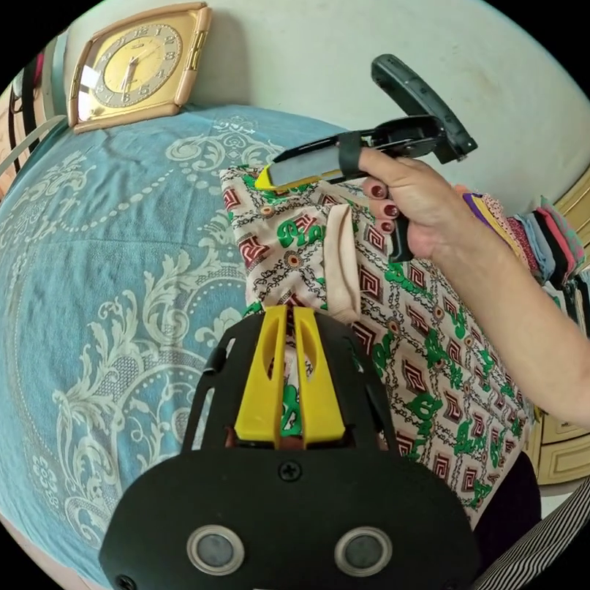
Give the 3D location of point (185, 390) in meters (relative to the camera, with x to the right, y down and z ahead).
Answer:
(-0.120, 0.102, 0.188)

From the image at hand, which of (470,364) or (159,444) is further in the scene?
(470,364)

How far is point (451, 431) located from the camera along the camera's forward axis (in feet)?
0.82

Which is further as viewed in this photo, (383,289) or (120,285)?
(383,289)

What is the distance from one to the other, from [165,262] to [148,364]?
13.8cm

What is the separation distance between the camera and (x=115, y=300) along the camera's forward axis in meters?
0.20

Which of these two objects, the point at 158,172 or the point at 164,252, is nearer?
the point at 164,252

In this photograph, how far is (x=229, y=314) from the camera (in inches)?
9.66

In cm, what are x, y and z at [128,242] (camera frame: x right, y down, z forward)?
(-24.7, -8.6, 24.3)

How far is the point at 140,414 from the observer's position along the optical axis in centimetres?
15.9

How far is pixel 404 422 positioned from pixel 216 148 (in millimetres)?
650

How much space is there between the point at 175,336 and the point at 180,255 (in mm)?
117

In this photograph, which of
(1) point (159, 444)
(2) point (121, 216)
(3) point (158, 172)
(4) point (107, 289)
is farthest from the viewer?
(3) point (158, 172)

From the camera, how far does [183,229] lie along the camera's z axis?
0.28m

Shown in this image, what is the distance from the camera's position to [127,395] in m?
0.16

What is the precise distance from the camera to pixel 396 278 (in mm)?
351

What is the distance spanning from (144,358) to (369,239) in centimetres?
41.0

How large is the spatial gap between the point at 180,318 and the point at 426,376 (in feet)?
1.22

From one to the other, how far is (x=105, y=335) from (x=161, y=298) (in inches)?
3.45

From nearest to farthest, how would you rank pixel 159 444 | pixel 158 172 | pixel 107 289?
pixel 159 444 → pixel 107 289 → pixel 158 172

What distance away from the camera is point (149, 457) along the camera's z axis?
13.9 centimetres

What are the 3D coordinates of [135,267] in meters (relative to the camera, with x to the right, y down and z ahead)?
(-0.217, -0.043, 0.231)

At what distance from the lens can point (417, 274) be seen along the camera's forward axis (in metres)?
0.38
